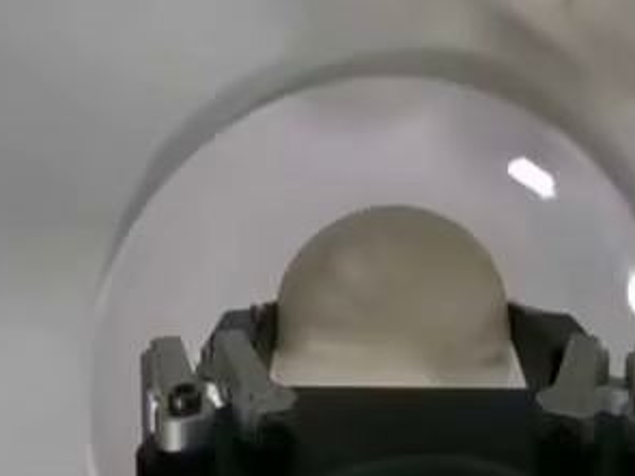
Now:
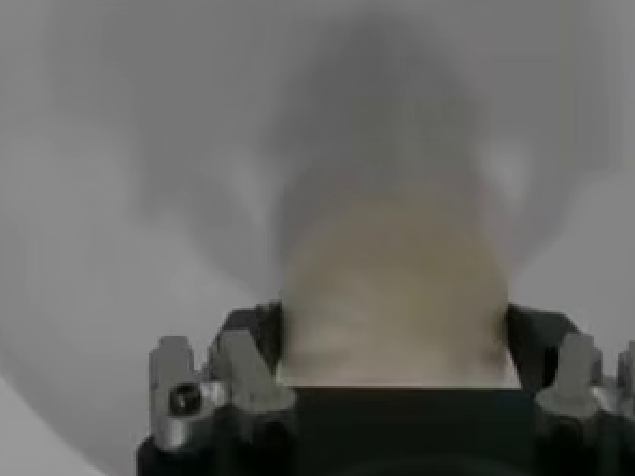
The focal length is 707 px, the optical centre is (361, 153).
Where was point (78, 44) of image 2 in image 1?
[212, 287]
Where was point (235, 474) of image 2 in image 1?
on the gripper
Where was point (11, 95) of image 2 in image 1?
[163, 305]
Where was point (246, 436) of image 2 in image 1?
on the gripper
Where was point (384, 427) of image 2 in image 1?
on the gripper
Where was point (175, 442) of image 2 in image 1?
on the gripper
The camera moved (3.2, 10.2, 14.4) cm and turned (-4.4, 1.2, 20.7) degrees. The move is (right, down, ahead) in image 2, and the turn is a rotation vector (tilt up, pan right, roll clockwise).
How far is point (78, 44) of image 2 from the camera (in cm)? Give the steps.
Same point in image 1: (212, 287)
Lens distortion: small
Without the rotation = (212, 287) rotated by (4.4, -1.2, -20.7) degrees = (246, 279)
Parallax in y = 279 − 44 = 235 px
Pixels from centre = 279 − 153 = 126 px
Depth = (focal length × move down − pixels from centre × move ahead) ÷ parallax = (707 × 10.2 − 126 × 14.4) ÷ 235 = (7211.4 − 1814.4) ÷ 235 = 5397 ÷ 235 = 23.0 cm
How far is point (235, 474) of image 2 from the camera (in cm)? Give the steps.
Same point in image 1: it moves with the camera, so can't triangulate
Estimated depth ≈ 13.8 cm
